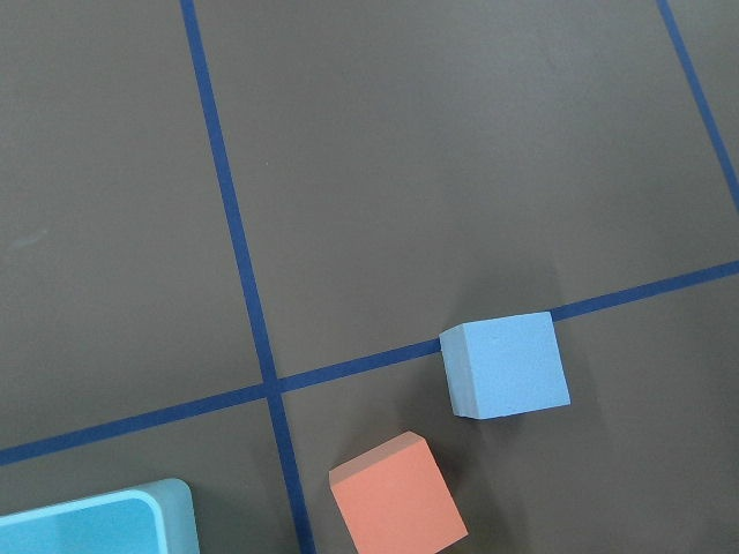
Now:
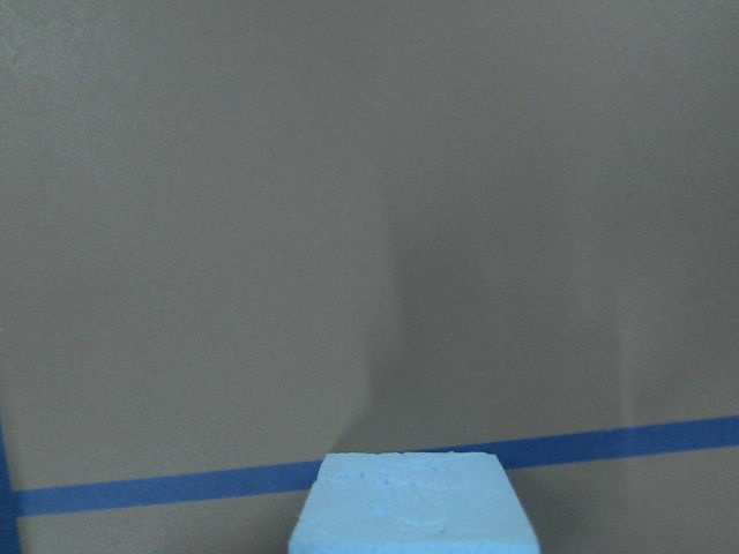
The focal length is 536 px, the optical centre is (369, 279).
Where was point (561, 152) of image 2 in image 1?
[517, 192]
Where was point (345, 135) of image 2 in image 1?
[427, 191]
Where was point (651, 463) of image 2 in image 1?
[580, 319]
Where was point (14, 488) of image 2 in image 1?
[278, 378]
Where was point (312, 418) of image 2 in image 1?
[429, 318]
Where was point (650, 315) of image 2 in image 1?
[565, 255]
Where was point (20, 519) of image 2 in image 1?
[283, 394]
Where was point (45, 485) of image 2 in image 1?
[296, 373]
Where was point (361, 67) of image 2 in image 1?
[430, 163]
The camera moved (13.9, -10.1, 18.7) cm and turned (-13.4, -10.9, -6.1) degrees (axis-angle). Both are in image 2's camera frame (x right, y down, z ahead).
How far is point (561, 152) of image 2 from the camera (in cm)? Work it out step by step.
In image 1: (517, 192)
Lens distortion: small
Corrected for the turn = (517, 192) rotated by (13.4, 10.9, 6.1) degrees = (667, 68)
Parallax in x = 667 - 561 = 106 px
Pixels from centre = 667 - 369 = 298 px
Depth = (focal length * move right - pixels from centre * move ahead) / parallax = (536 * 13.9 - 298 * 18.7) / 106 = (7450.4 - 5572.6) / 106 = 1877.8 / 106 = 17.7 cm
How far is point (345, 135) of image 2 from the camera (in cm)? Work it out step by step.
In image 1: (427, 191)
Lens distortion: small
Corrected for the turn = (427, 191) rotated by (13.4, 10.9, 6.1) degrees = (559, 61)
Parallax in x = 559 - 345 = 214 px
Pixels from centre = 559 - 369 = 190 px
Depth = (focal length * move right - pixels from centre * move ahead) / parallax = (536 * 13.9 - 190 * 18.7) / 214 = (7450.4 - 3553) / 214 = 3897.4 / 214 = 18.2 cm
